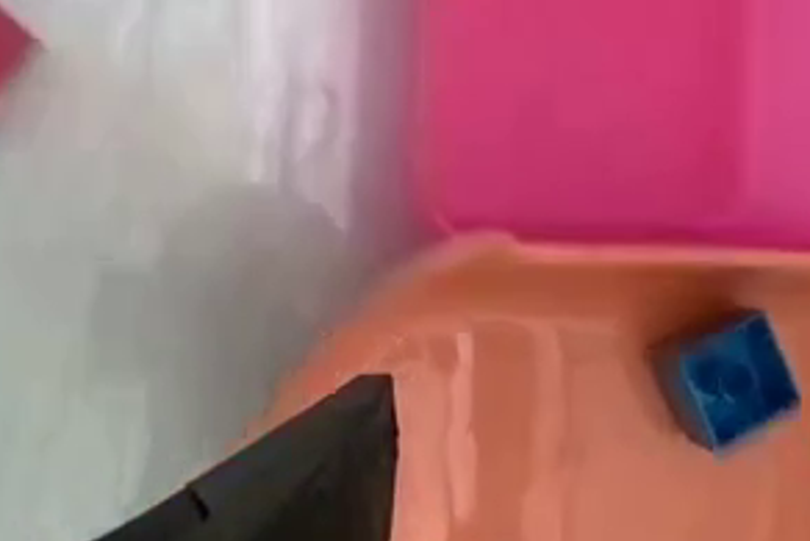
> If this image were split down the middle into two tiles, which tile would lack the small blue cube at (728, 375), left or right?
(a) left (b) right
a
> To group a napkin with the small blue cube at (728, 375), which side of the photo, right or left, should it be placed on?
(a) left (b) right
b
